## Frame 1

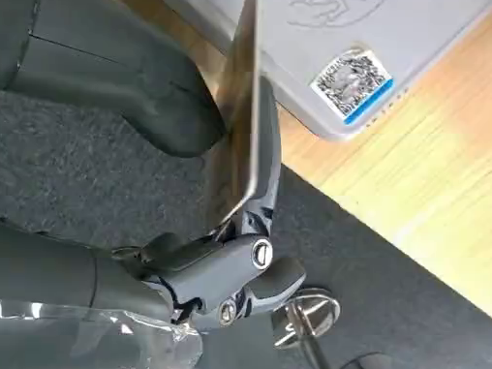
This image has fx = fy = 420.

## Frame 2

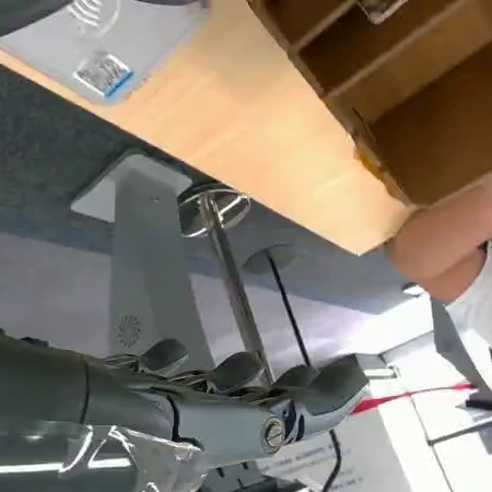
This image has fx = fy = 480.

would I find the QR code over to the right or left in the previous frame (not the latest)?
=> right
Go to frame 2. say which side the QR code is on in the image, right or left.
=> left
